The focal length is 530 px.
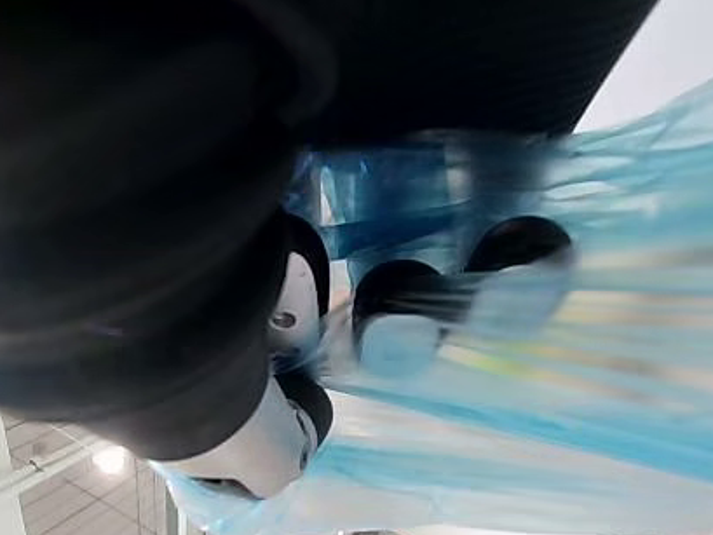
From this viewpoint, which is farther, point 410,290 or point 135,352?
point 410,290

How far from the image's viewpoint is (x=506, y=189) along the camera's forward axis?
0.113m

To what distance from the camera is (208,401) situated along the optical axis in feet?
0.263

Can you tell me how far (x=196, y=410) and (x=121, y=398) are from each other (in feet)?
0.041

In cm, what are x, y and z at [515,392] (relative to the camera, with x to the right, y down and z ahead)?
(4.3, 3.4, 14.1)

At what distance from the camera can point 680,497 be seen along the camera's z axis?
0.107 m

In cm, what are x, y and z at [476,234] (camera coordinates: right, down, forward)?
(2.6, -0.7, 11.9)

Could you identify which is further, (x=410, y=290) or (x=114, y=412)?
(x=410, y=290)

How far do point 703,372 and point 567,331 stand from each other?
0.039 meters

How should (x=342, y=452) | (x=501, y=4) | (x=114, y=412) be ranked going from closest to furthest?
(x=501, y=4)
(x=114, y=412)
(x=342, y=452)

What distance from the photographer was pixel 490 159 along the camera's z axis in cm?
10.6

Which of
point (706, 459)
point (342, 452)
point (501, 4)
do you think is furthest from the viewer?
point (342, 452)

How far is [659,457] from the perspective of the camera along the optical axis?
14.7cm

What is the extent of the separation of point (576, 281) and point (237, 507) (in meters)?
0.111

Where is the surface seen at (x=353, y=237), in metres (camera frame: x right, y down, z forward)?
(-0.001, -0.006, 0.118)

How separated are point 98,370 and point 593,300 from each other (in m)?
0.135

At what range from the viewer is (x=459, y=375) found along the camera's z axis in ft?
0.426

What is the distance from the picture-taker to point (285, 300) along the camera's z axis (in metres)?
0.105

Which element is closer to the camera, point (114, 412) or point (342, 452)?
point (114, 412)

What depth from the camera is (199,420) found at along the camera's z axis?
83 millimetres

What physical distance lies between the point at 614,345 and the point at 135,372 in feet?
0.440

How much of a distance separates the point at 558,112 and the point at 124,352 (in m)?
0.072

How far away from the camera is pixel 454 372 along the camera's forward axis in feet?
0.422
